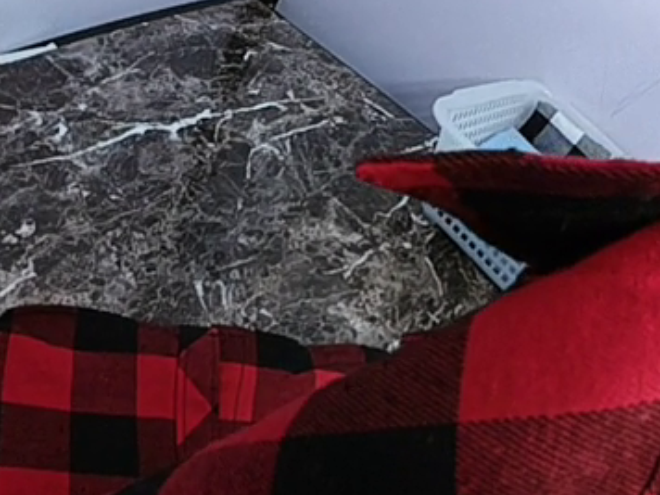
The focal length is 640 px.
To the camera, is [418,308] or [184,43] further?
[184,43]

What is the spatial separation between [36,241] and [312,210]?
0.23 meters

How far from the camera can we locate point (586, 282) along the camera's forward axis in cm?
9.1

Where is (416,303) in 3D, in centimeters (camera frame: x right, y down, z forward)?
(7.0, 4.5, 51.3)

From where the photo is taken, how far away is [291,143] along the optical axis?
58.5cm

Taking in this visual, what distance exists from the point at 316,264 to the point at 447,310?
0.391ft

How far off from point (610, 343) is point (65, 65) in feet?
1.81

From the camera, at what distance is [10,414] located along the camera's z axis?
307 millimetres

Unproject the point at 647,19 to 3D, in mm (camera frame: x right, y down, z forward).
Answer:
(337, -250, 596)

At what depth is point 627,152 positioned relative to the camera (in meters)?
0.67

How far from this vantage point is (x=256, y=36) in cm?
69.4

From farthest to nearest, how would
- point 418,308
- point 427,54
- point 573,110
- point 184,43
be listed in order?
point 427,54, point 573,110, point 184,43, point 418,308

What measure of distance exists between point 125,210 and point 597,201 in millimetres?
408

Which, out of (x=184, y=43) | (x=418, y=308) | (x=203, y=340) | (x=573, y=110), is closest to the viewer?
(x=203, y=340)

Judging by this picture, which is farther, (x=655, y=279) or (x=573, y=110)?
(x=573, y=110)

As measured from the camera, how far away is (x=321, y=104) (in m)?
0.65

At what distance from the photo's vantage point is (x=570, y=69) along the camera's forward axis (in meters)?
0.67

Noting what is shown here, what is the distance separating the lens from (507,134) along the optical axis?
65.6 cm

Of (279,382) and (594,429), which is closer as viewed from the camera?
(594,429)

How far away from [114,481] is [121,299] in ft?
0.42

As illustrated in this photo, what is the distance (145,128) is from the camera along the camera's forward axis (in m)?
0.52

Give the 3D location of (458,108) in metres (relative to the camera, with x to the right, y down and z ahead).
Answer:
(0.114, -0.125, 0.554)

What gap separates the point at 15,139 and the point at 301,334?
26.5 centimetres
